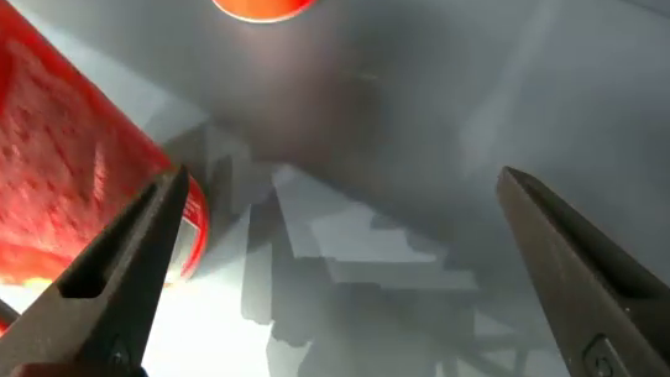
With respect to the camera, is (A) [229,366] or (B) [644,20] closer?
(A) [229,366]

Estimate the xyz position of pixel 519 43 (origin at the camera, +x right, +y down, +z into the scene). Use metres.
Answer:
(0.102, -0.080, 0.228)

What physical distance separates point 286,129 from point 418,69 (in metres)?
0.08

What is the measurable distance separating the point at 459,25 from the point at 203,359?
21.8 cm

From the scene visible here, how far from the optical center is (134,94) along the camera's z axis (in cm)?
22.1

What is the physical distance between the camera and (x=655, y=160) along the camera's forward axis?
0.659 feet

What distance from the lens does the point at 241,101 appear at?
21.6 centimetres

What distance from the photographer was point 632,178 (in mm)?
197

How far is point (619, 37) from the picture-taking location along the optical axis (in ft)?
0.76

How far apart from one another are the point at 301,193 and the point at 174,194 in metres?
0.09

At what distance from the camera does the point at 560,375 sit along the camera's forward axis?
165 mm

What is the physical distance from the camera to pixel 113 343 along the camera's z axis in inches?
2.85

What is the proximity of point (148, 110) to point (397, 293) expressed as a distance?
0.526 feet

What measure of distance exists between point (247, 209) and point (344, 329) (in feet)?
0.23

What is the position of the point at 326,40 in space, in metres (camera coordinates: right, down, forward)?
(-0.005, -0.084, 0.230)

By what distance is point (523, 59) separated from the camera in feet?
0.74

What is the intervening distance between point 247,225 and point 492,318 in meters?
0.12

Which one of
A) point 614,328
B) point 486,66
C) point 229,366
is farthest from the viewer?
point 486,66

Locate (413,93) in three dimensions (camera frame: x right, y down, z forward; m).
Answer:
(0.041, -0.050, 0.216)

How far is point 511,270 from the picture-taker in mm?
180

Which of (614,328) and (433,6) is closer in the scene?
(614,328)

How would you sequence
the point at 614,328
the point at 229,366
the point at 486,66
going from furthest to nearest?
the point at 486,66, the point at 229,366, the point at 614,328
